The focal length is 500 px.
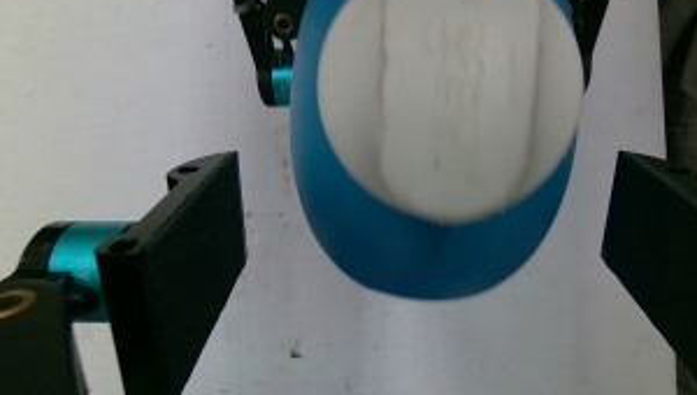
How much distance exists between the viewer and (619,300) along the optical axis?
330 millimetres

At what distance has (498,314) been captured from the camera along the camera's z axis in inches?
13.37

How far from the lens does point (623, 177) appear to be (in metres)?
0.10

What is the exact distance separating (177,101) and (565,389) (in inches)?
13.21

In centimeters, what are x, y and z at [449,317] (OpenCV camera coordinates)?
(6.9, 8.1, 34.3)

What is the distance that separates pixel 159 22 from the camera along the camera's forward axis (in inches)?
14.52

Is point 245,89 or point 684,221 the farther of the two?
point 245,89

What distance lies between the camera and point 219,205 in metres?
0.10

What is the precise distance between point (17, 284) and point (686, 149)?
43.2cm

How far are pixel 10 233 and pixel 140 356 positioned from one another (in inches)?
14.82

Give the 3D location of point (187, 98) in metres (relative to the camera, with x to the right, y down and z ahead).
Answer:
(-0.116, -0.072, 0.366)

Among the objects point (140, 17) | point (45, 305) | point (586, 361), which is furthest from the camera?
point (140, 17)

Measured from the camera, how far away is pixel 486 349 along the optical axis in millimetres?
341

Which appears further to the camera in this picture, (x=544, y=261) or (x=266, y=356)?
(x=266, y=356)

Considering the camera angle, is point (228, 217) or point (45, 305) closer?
point (45, 305)

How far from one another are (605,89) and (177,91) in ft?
0.99

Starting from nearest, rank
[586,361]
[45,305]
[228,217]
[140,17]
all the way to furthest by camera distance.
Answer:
[45,305]
[228,217]
[586,361]
[140,17]

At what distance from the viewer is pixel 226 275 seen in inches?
4.04

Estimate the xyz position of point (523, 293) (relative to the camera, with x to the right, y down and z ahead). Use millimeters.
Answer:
(119, 65, 337)

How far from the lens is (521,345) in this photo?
33.8 centimetres

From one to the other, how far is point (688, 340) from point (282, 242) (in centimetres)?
29.5

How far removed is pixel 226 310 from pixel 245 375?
0.154 ft

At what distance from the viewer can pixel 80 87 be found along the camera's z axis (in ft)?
1.24
